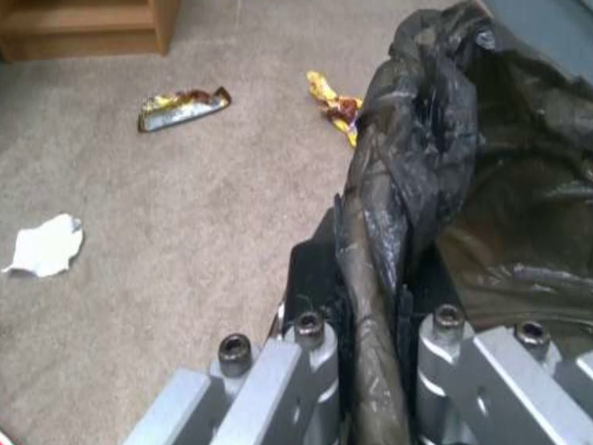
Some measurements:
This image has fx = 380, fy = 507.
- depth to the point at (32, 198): 75 centimeters
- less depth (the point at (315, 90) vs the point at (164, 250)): the point at (164, 250)
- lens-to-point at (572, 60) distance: 79 centimeters
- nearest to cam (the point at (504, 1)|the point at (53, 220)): the point at (53, 220)
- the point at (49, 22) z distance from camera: 99 centimeters
